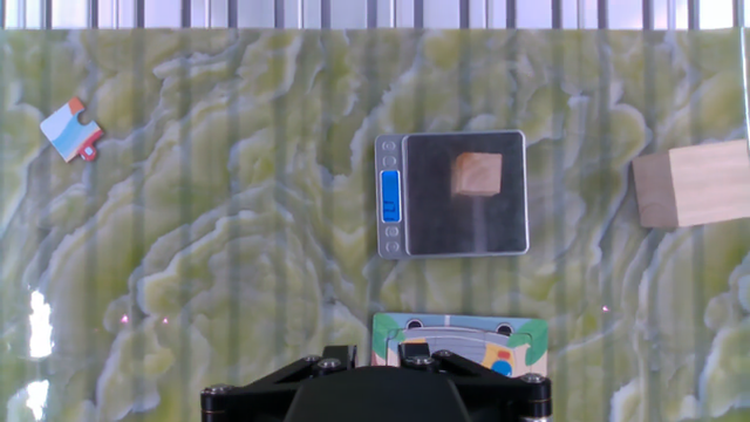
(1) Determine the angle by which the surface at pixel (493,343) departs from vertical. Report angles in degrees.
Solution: around 88 degrees
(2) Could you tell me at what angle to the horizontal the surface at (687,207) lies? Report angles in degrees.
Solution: around 1 degree
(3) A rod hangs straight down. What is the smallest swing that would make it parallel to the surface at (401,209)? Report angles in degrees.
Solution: around 82 degrees
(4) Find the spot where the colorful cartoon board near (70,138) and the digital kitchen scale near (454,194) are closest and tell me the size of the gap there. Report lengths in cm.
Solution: around 23.4 cm
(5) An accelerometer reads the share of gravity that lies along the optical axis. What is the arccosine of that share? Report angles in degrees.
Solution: around 2 degrees
